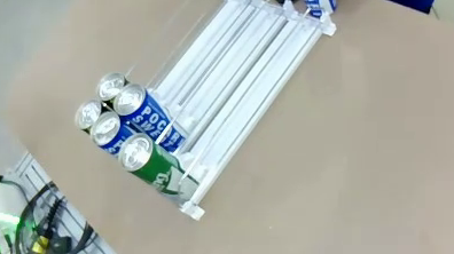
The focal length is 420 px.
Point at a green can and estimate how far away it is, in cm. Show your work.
Location: (142, 157)
Endpoints: (148, 183), (169, 153)
Size in the image = √((169 - 148)² + (183 - 153)²) = 37 px
Physical size ≈ 4.8 cm
Depth = focal length · physical size / size in the image = 420 · 4.8 / 37 = 54.5 cm
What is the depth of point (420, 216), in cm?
48.6
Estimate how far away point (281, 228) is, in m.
0.552
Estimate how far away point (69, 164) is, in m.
0.763
